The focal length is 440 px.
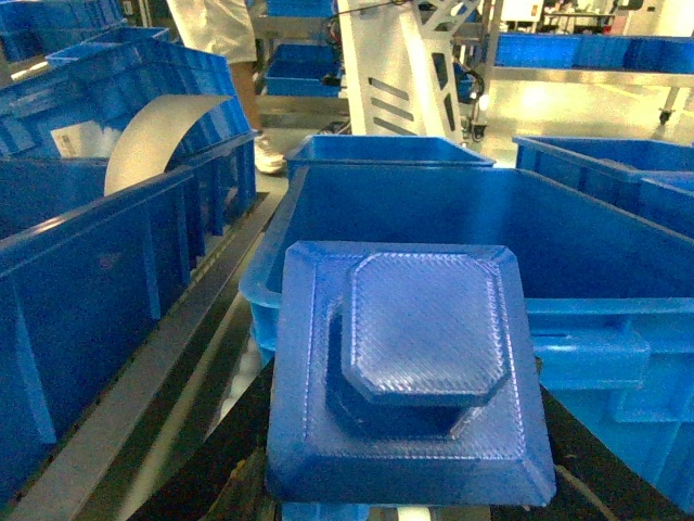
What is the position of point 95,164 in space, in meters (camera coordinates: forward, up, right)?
(0.583, 0.142, -0.349)

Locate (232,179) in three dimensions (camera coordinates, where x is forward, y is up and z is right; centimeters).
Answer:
(87.3, 18.2, -24.8)

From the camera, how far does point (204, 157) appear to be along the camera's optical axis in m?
0.658

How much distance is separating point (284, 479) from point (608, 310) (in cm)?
20.6

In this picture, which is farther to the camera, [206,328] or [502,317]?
[206,328]

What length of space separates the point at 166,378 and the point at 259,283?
0.740 feet

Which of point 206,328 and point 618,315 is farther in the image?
point 206,328

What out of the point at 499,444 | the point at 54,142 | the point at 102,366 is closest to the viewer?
the point at 499,444

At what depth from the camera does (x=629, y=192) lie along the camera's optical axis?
61.3cm

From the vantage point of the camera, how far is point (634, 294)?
38.6cm

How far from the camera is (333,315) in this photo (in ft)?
0.218

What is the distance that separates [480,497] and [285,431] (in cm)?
2.9

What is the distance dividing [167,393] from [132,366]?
4.5 cm

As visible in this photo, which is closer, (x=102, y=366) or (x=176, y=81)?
(x=102, y=366)

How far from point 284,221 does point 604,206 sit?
312 millimetres

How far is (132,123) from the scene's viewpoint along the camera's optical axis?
1.895 ft

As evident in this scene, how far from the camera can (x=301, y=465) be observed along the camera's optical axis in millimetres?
59

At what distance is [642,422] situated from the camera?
10.17 inches

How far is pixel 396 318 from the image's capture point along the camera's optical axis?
0.202 ft

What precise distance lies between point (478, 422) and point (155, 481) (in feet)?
1.159

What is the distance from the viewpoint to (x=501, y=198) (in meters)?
0.630

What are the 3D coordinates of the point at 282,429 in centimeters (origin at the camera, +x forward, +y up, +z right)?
(6.1, -2.2, -1.0)

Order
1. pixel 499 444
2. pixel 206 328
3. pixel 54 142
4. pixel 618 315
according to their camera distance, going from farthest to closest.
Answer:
1. pixel 54 142
2. pixel 206 328
3. pixel 618 315
4. pixel 499 444
